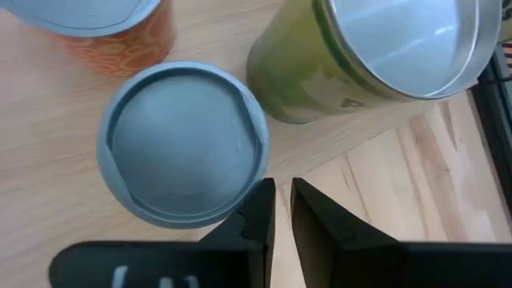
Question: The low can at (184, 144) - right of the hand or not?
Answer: No.

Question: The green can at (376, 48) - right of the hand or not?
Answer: Yes.

